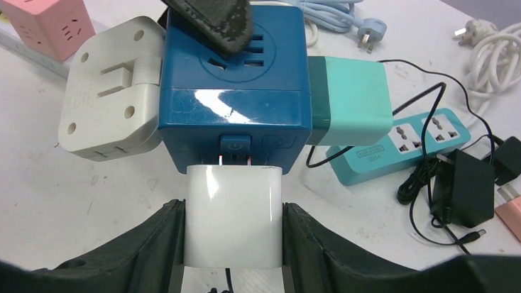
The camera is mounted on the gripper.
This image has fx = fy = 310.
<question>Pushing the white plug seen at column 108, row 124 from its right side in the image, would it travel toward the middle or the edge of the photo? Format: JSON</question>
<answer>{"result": "the edge"}</answer>
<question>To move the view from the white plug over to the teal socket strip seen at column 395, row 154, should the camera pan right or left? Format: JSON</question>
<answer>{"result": "right"}</answer>
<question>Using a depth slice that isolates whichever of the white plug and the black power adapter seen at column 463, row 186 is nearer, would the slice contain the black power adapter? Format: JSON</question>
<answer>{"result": "no"}</answer>
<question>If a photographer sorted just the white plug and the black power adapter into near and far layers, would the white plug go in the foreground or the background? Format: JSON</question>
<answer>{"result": "the foreground"}</answer>
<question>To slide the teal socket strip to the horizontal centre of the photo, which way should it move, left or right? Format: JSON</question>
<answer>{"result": "left"}</answer>
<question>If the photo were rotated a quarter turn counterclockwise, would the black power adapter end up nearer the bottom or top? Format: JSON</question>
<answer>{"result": "top"}</answer>
